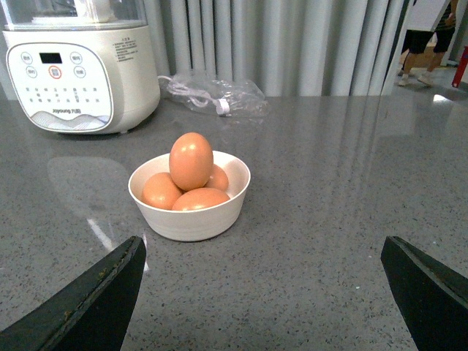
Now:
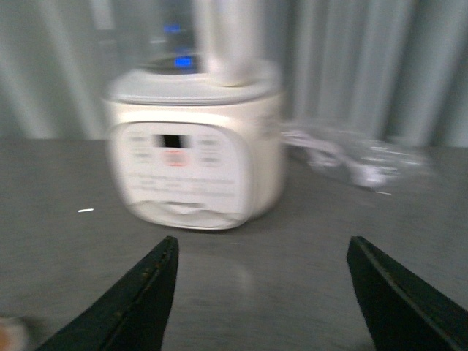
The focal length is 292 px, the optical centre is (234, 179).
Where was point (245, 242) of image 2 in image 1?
[120, 145]
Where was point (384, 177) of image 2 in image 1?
[230, 104]
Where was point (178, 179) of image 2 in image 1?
[61, 89]
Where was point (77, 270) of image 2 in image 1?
out of view
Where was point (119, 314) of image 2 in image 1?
on the gripper
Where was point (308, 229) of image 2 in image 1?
[170, 137]
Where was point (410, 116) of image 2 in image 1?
[267, 75]
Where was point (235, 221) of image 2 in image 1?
[107, 123]
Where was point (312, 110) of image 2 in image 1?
[192, 69]
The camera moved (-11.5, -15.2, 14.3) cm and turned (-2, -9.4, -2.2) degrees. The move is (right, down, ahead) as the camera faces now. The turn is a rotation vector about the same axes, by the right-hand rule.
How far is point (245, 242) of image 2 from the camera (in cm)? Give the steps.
Match in image 1: (120, 145)
Lens distortion: small
Without the rotation = (120, 145) rotated by (2, 9.4, 2.2) degrees = (173, 133)
Disparity in y = 133 - 242 = -109 px
Pixels from centre = 133 - 179 = -46 px
Depth = (focal length · move down - pixels from centre · move ahead) / disparity = (292 · (-15.2) - (-46) · 14.3) / (-109) = (-4438.4 - (-657.8)) / (-109) = -3780.6 / (-109) = 34.7 cm
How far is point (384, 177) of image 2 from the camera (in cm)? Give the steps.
Match in image 1: (230, 104)
Lens distortion: small
Without the rotation = (230, 104) rotated by (2, 9.4, 2.2) degrees = (282, 93)
Disparity in x = 282 - 384 = -102 px
Pixels from centre = 282 - 234 = 48 px
Depth = (focal length · move right - pixels from centre · move ahead) / disparity = (292 · (-11.5) - 48 · 14.3) / (-102) = (-3358 - 686.4) / (-102) = -4044.4 / (-102) = 39.7 cm
